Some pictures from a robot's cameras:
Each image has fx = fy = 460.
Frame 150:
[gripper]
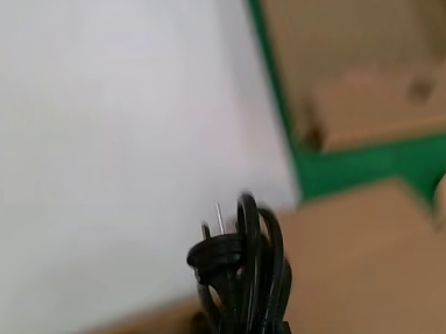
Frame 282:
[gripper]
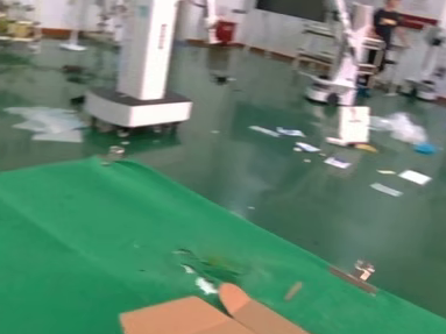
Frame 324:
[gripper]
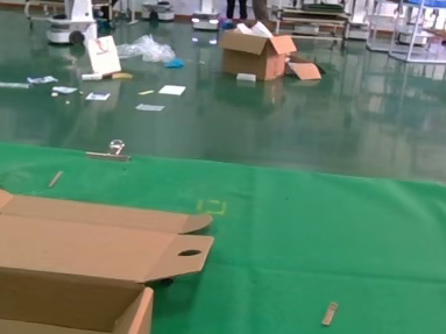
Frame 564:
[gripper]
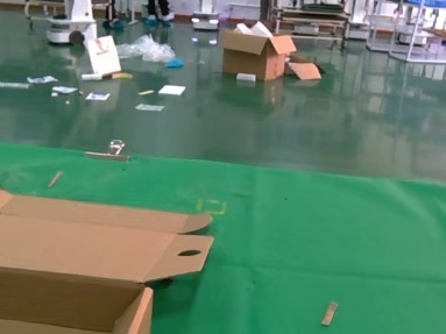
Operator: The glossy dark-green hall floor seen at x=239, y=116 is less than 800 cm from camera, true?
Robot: Yep
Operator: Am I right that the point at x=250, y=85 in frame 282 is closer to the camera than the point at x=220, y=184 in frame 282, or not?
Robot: Nope
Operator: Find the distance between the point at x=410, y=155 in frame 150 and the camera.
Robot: Roughly 37.7 cm.
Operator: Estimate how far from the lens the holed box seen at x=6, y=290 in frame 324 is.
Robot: The depth is 40.6 cm.
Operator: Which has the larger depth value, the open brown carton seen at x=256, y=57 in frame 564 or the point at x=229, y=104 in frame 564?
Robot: The open brown carton seen at x=256, y=57 in frame 564 is further.
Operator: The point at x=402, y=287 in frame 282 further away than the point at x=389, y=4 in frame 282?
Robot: Nope
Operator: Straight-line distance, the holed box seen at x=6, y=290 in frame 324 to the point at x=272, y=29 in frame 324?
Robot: Just about 553.9 cm.
